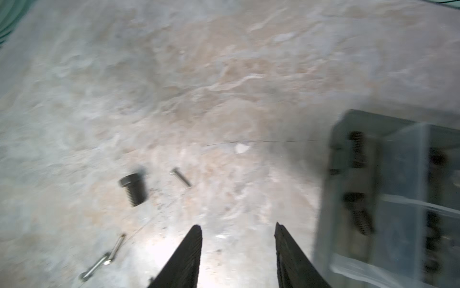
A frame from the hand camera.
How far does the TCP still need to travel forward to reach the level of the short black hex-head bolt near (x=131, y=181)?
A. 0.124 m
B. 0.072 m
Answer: A. 0.124 m
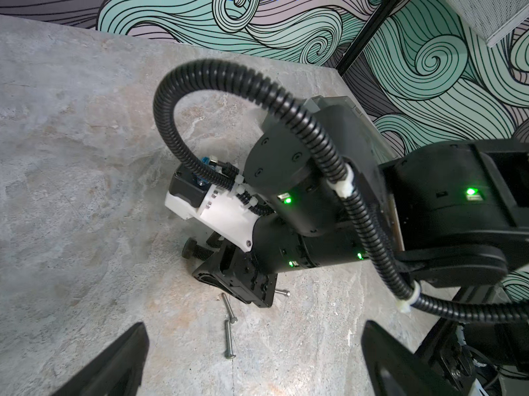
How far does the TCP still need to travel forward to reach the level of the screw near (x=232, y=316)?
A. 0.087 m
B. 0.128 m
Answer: B. 0.128 m
